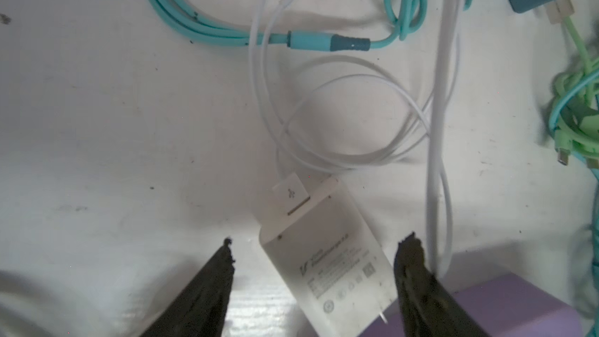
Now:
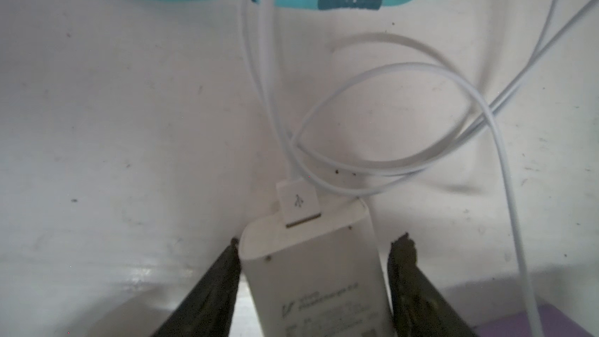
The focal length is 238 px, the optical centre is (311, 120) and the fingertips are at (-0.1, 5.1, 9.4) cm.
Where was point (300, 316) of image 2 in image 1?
[314, 270]
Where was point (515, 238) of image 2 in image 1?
[479, 218]
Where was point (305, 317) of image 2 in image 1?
[318, 270]
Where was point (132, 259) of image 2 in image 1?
[191, 233]
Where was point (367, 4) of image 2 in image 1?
[361, 47]
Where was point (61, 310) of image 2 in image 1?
[136, 276]
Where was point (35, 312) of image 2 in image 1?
[116, 278]
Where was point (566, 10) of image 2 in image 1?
[497, 48]
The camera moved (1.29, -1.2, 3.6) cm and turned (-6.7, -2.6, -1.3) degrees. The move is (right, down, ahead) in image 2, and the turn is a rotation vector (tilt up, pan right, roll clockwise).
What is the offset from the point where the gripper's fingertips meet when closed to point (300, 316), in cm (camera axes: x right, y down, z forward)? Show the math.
Match in image 1: (314, 270)
Lens distortion: small
Corrected for the turn = (314, 270) rotated by (6.7, 2.6, 1.3) degrees = (321, 234)
Shift in y = 234 − 316 = -82 px
Pixels from centre = 234 − 120 = 114 px
Depth = (focal length × move down − pixels from centre × move ahead) / shift = (238 × (-1.2) − 114 × 3.6) / (-82) = (-285.6 − 410.4) / (-82) = -696 / (-82) = 8.5 cm
Right of the camera ≈ -0.4 cm
Down from the camera ≈ 6.5 cm
Offset = (right, down, depth) − fingertips = (-0.4, 6.5, 8.5) − (-0.1, 5.1, 9.4) = (-0.3, 1.4, -0.9) cm
Would the fingertips close on that exact spot? yes
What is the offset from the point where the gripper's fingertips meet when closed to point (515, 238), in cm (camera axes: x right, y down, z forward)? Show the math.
Match in image 1: (479, 218)
Lens distortion: small
Corrected for the turn = (479, 218) rotated by (6.7, 2.6, 1.3) degrees = (486, 193)
Shift in y = 193 − 238 = -45 px
Pixels from centre = 193 − 120 = 73 px
Depth = (focal length × move down − pixels from centre × move ahead) / shift = (238 × (-1.2) − 73 × 3.6) / (-45) = (-285.6 − 262.8) / (-45) = -548.4 / (-45) = 12.2 cm
Right of the camera ≈ 10.5 cm
Down from the camera ≈ 5.7 cm
Offset = (right, down, depth) − fingertips = (10.5, 5.7, 12.2) − (-0.1, 5.1, 9.4) = (10.6, 0.6, 2.8) cm
Would the fingertips close on that exact spot? no
